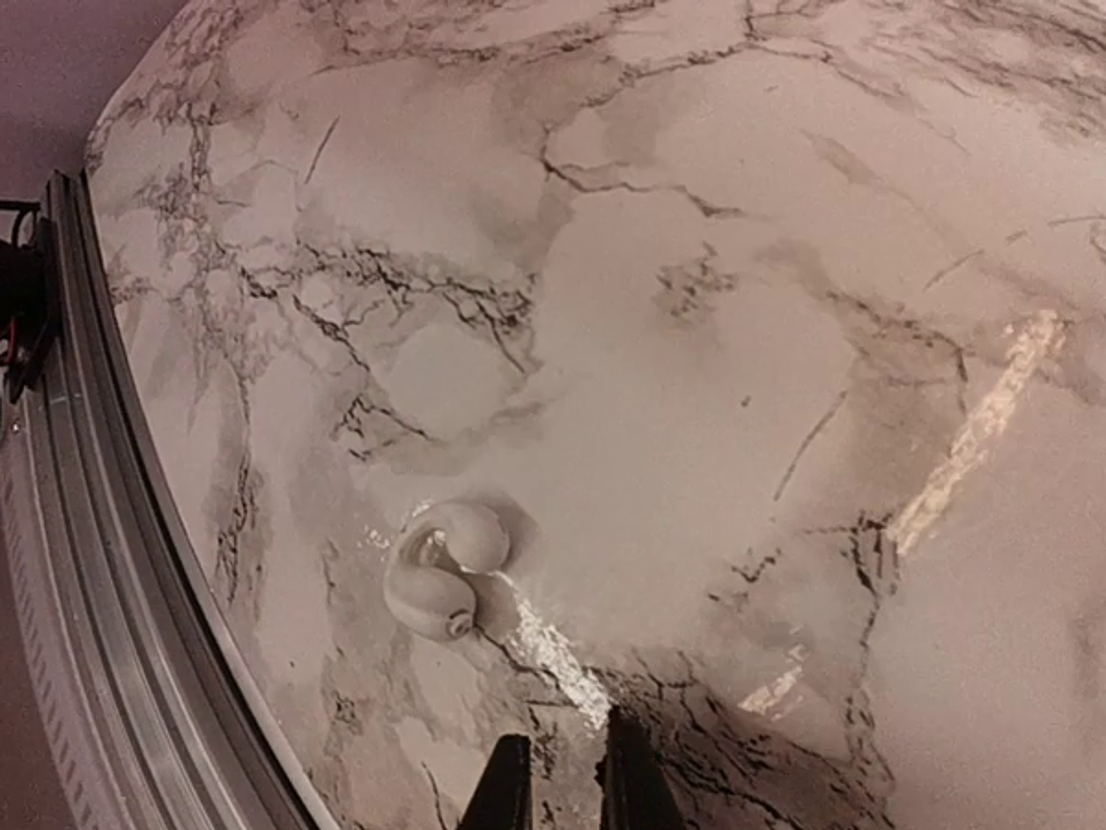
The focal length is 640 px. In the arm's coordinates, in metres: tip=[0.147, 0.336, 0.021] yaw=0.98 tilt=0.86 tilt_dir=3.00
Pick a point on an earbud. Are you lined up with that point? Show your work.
Earbud: pixel (432, 600)
Going straight down, the gripper lands at: (593, 744)
Gap right in the picture ~ -0.029 m
Gap up in the picture ~ 0.027 m
Picture right, in the arm's axes = (cos(yaw), sin(yaw)) = (cos(0.98), sin(0.98)) = (0.557, 0.830)
Picture up, in the arm's axes = (-sin(yaw), cos(yaw)) = (-0.830, 0.557)
Move = gap right * picture right + gap up * picture up = -0.029 * (0.557, 0.830) + 0.027 * (-0.830, 0.557) = (-0.039, -0.009) m
Target = tip + move = (0.147, 0.336) + (-0.039, -0.009) = (0.108, 0.327) m
Length of the move = sqrt((-0.039)**2 + (-0.009)**2) = 0.040 m
Lined up (within 0.02 m)? 0.040 >= 0.02, so no
